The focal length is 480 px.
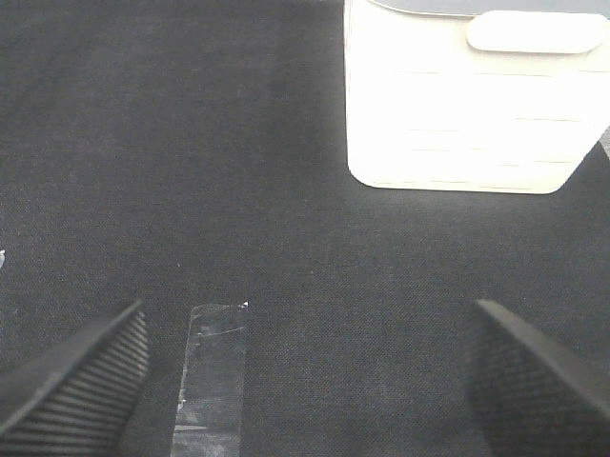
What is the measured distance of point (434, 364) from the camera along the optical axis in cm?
36.4

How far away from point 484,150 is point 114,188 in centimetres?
34.8

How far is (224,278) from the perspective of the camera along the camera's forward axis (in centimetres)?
40.7

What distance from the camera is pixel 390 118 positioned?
394 millimetres

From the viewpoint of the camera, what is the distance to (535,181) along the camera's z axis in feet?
1.48

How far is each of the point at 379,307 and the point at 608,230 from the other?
0.778ft

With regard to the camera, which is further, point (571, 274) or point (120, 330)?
point (571, 274)

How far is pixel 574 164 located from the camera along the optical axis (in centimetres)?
42.8

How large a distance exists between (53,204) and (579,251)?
48.7cm

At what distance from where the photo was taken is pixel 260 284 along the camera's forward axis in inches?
15.90

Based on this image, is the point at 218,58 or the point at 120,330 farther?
the point at 218,58

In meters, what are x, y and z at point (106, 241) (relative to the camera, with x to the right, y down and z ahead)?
(-0.177, 0.026, 0.428)

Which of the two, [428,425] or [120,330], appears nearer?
[120,330]

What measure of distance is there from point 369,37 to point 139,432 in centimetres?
31.8

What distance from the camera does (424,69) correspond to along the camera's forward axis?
13.83 inches

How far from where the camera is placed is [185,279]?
405mm

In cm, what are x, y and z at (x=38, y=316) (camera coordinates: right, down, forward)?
(-21.1, 8.3, 38.0)

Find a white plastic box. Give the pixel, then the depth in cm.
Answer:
(458,105), 37.7 cm
